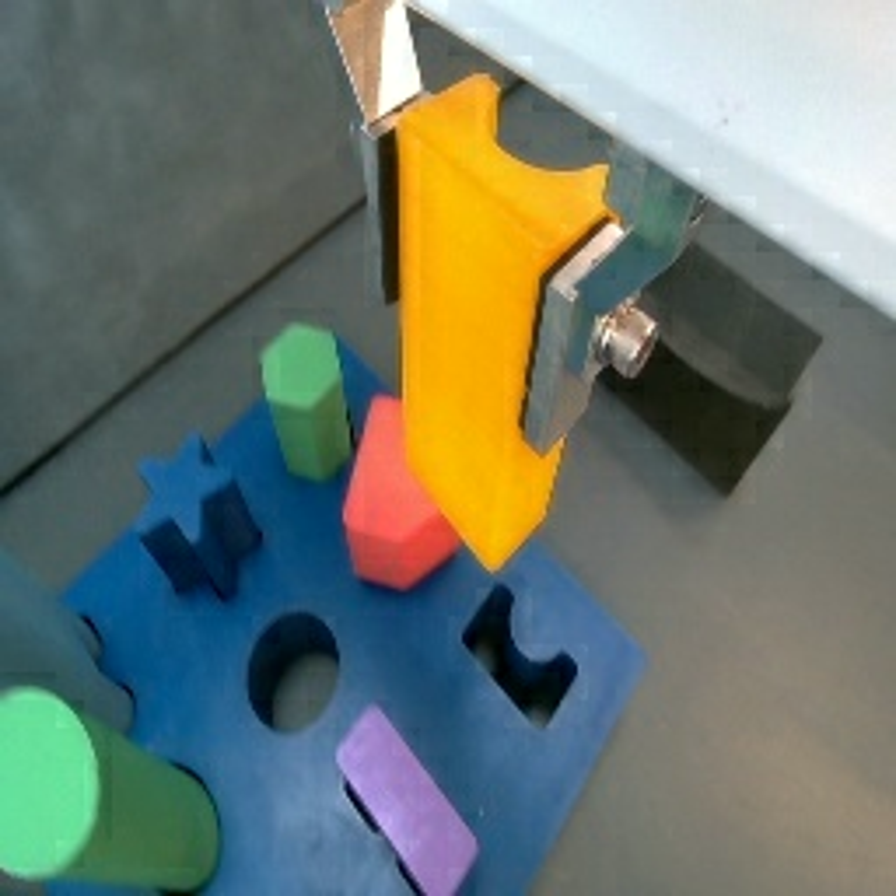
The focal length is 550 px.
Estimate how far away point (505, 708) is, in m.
0.252
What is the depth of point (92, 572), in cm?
27.5
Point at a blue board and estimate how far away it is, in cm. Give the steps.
Pixel: (288, 820)
Endpoints: (87, 570), (566, 818)
Size in pixels = sqrt((566 - 87)**2 + (818 - 570)**2) = 539 px
Physical size ~ 24.7 cm
Depth = focal length * physical size / size in pixels = 550 * 24.7 / 539 = 25.2 cm
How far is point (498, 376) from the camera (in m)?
0.136
